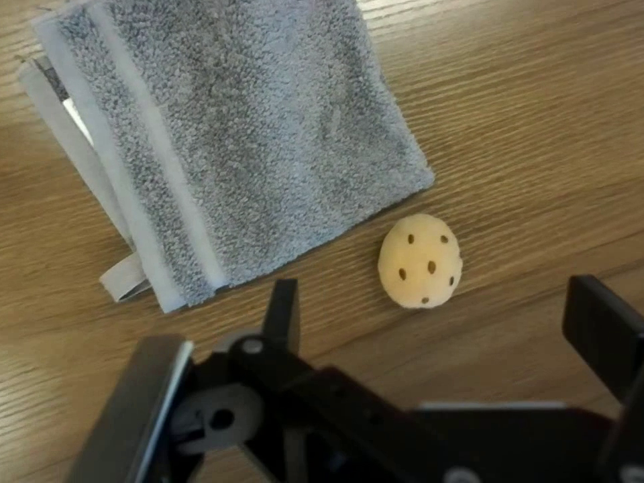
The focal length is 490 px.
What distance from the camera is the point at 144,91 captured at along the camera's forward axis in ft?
0.902

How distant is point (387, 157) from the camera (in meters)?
0.284

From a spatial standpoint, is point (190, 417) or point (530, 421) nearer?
point (530, 421)

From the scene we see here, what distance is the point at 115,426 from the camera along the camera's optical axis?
9.0 centimetres

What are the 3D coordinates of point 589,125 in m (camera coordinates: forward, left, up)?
(0.301, -0.168, 0.073)

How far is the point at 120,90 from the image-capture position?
273mm

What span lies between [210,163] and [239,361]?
19.0 centimetres

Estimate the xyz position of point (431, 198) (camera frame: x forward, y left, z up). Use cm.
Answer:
(30.0, -6.7, 2.6)

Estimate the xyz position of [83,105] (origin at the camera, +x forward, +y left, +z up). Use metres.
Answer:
(0.272, 0.127, 0.073)

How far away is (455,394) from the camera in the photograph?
12.40 inches

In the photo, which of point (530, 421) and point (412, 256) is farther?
point (412, 256)

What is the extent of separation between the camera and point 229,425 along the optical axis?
0.116m

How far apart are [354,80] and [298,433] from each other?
22.8cm

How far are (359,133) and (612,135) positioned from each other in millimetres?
163

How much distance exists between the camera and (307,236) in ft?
0.942

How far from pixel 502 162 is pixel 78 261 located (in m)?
0.261

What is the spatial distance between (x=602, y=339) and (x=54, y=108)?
11.40 inches

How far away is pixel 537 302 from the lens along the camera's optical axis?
0.311 meters

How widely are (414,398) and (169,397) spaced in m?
0.245

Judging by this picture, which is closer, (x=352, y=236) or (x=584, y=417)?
(x=584, y=417)

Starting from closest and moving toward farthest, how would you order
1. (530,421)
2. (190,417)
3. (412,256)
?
(530,421) < (190,417) < (412,256)

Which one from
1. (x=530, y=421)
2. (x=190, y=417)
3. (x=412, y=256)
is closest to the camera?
(x=530, y=421)

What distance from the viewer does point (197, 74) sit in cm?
27.6
